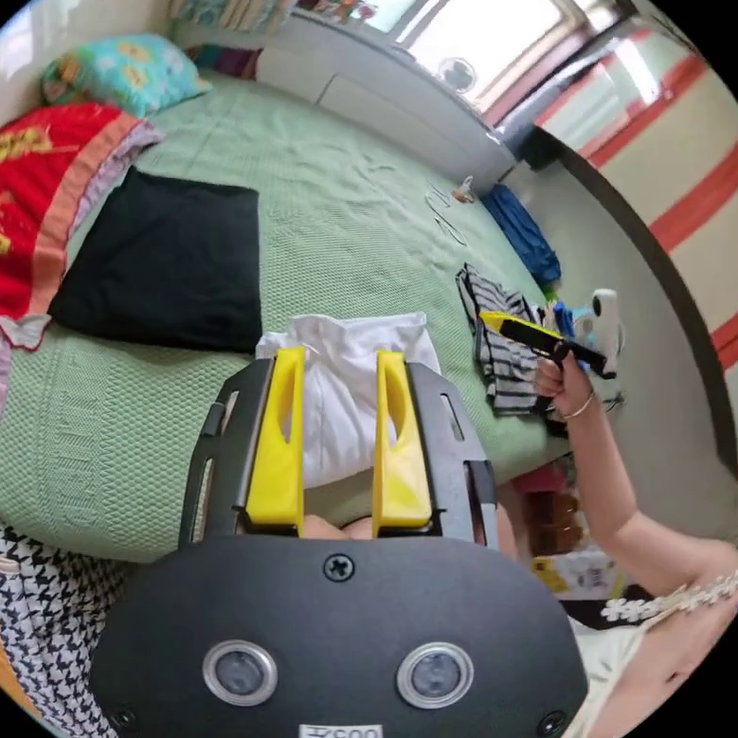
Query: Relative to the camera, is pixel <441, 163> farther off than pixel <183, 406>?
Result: Yes.
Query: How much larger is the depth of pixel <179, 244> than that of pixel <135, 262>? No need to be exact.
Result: About 5 cm.
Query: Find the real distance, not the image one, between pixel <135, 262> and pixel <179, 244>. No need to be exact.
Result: About 7 cm.
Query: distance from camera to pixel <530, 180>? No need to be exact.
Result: About 151 cm.
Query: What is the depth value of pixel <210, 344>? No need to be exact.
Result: About 29 cm.
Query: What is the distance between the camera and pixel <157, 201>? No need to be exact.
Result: About 30 cm.
